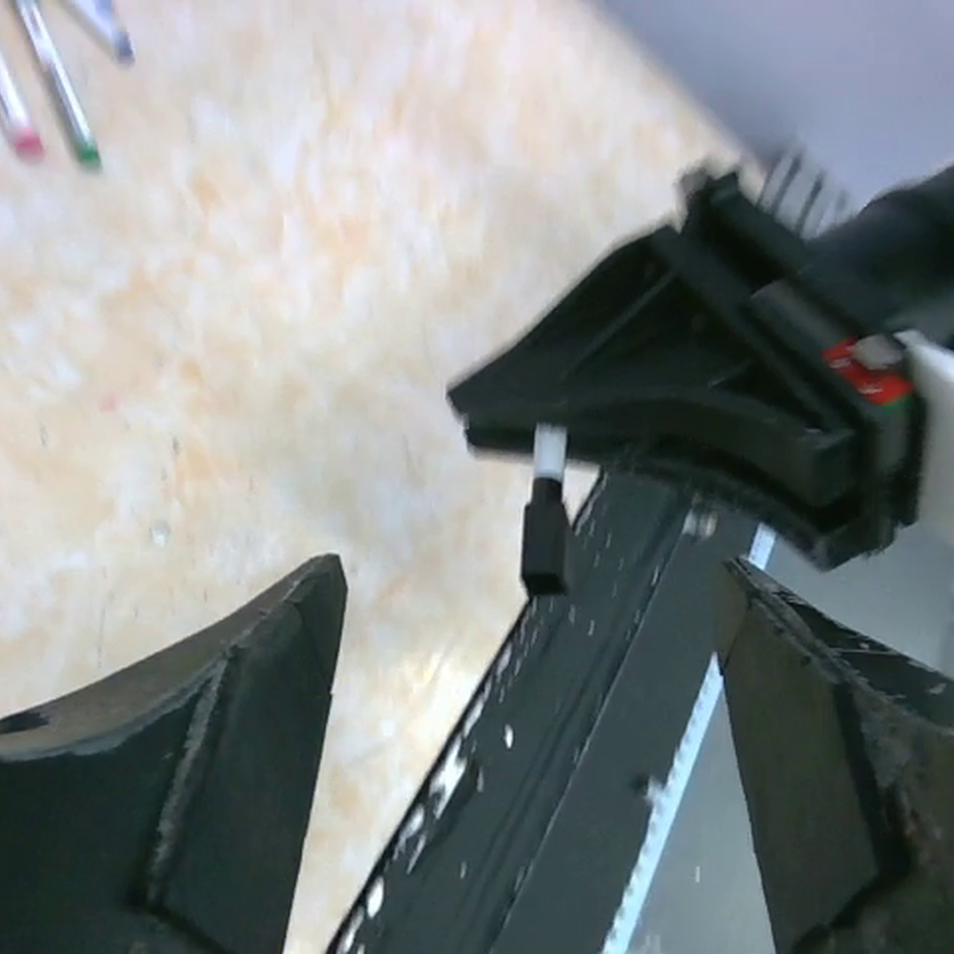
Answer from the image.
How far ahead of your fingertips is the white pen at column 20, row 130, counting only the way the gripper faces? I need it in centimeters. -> 28.5 cm.
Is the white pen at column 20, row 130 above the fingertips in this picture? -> Yes.
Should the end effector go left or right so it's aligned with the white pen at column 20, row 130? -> Left.
